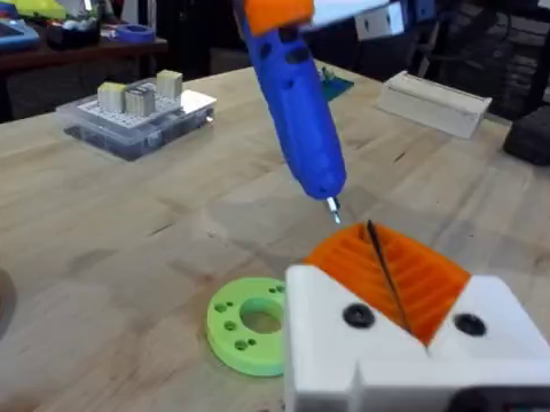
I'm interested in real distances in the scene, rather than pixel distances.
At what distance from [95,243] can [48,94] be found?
2.301 metres

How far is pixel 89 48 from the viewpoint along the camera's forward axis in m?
1.169

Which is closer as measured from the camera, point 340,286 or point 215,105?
point 340,286

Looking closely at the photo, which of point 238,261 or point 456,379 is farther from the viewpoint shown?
point 238,261

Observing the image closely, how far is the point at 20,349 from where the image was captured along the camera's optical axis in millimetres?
300

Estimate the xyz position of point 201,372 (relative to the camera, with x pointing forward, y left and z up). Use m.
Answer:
(0.307, 0.055, -0.124)

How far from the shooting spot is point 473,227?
1.745 ft

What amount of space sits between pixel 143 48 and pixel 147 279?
1.129 m

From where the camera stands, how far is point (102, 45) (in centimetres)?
121.3

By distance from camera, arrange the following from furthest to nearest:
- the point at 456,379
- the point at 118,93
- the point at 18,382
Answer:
the point at 118,93 > the point at 18,382 > the point at 456,379

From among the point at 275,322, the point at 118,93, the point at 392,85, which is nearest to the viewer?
the point at 275,322

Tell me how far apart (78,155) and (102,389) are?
0.335 m

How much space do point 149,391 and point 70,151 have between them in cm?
35.9

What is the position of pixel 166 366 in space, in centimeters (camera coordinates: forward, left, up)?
(30.7, 8.0, -11.9)

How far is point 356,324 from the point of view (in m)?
0.111

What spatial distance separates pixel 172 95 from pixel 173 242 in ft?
0.913

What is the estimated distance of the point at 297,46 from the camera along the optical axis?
299 mm

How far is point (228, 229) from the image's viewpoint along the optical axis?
452mm

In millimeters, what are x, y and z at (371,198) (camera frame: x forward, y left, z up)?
(550, -127, 10)

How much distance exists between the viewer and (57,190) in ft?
1.507

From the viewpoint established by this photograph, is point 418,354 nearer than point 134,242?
Yes

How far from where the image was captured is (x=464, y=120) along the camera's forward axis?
2.514 feet

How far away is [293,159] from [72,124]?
40.9 cm
